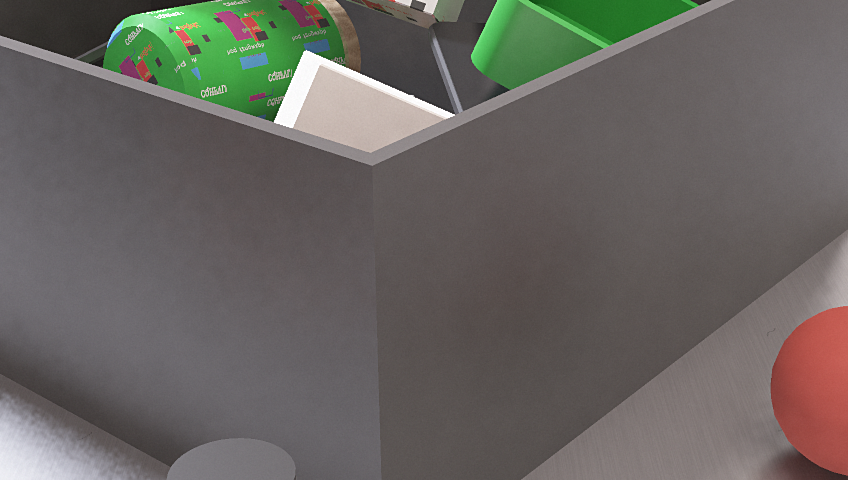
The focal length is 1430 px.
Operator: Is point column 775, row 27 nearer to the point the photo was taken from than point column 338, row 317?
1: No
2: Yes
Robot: 1
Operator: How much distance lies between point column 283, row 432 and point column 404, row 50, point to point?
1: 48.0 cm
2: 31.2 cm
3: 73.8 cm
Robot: 1
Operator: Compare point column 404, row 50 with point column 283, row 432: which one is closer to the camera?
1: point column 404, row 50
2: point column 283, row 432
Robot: 2
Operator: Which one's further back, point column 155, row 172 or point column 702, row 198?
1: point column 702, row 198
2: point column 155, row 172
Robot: 1
